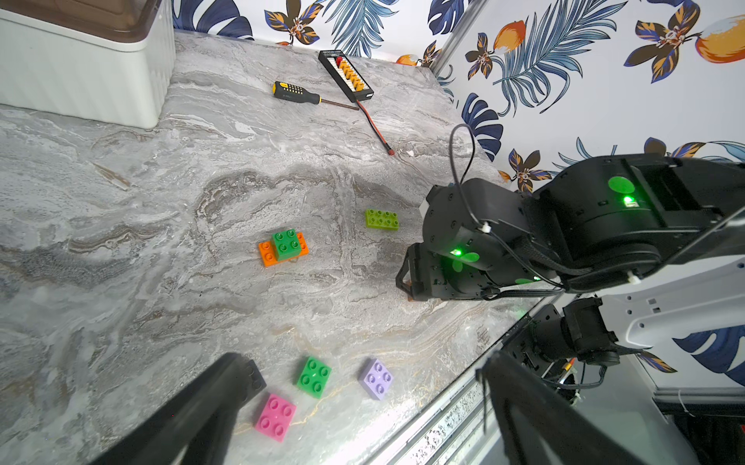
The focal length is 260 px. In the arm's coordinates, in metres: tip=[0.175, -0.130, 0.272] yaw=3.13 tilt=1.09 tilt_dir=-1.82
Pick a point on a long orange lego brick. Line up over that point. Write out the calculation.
Long orange lego brick: pixel (267, 252)
Spot straight below the gripper: (268, 388)
Offset right in the image ~ -0.033 m
Offset up in the image ~ 0.151 m
Image right, in the arm's axes = (cos(yaw), sin(yaw)) = (cos(3.13), sin(3.13)) = (-1.000, 0.012)
Image up, in the arm's axes = (-sin(yaw), cos(yaw)) = (-0.012, -1.000)
Move = offset right * image right + offset up * image up = -0.033 * (-1.000, 0.012) + 0.151 * (-0.012, -1.000) = (0.031, -0.151) m
Target = tip + move = (0.175, -0.130) + (0.031, -0.151) = (0.206, -0.281) m
Distance to move = sqrt(0.031**2 + (-0.151)**2) = 0.154 m
Lined up before moving (within 0.02 m)? 0.154 >= 0.02, so no
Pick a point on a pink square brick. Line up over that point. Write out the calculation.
Pink square brick: pixel (278, 414)
Spot straight below the gripper: (268, 388)
Offset right in the image ~ 0.011 m
Offset up in the image ~ -0.022 m
Image right, in the arm's axes = (cos(yaw), sin(yaw)) = (cos(3.13), sin(3.13)) = (-1.000, 0.012)
Image up, in the arm's axes = (-sin(yaw), cos(yaw)) = (-0.012, -1.000)
Move = offset right * image right + offset up * image up = 0.011 * (-1.000, 0.012) + (-0.022) * (-0.012, -1.000) = (-0.011, 0.022) m
Target = tip + move = (0.175, -0.130) + (-0.011, 0.022) = (0.164, -0.108) m
Distance to move = sqrt((-0.011)**2 + 0.022**2) = 0.025 m
Lined up before moving (within 0.02 m)? 0.025 >= 0.02, so no
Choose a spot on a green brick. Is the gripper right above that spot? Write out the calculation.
Green brick: pixel (314, 376)
Spot straight below the gripper: (268, 388)
Offset right in the image ~ 0.047 m
Offset up in the image ~ 0.012 m
Image right, in the arm's axes = (cos(yaw), sin(yaw)) = (cos(3.13), sin(3.13)) = (-1.000, 0.012)
Image up, in the arm's axes = (-sin(yaw), cos(yaw)) = (-0.012, -1.000)
Move = offset right * image right + offset up * image up = 0.047 * (-1.000, 0.012) + 0.012 * (-0.012, -1.000) = (-0.047, -0.011) m
Target = tip + move = (0.175, -0.130) + (-0.047, -0.011) = (0.128, -0.141) m
Distance to move = sqrt((-0.047)**2 + (-0.011)**2) = 0.048 m
Lined up (within 0.02 m)? 0.048 >= 0.02, so no
